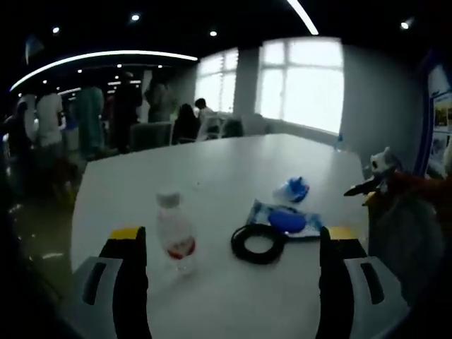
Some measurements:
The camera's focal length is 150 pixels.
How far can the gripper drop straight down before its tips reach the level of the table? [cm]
around 17.3 cm
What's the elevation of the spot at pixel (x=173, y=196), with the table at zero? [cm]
around 16.8 cm
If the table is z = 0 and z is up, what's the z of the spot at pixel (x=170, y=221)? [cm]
around 13.5 cm
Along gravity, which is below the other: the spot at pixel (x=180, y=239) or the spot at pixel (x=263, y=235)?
the spot at pixel (x=263, y=235)
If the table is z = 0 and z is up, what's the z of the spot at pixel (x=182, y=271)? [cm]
around 0.0 cm
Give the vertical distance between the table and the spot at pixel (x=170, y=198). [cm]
around 16.7 cm
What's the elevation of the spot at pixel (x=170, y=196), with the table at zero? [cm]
around 16.9 cm
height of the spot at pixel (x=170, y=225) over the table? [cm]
around 13.1 cm
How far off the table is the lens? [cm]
around 26.5 cm
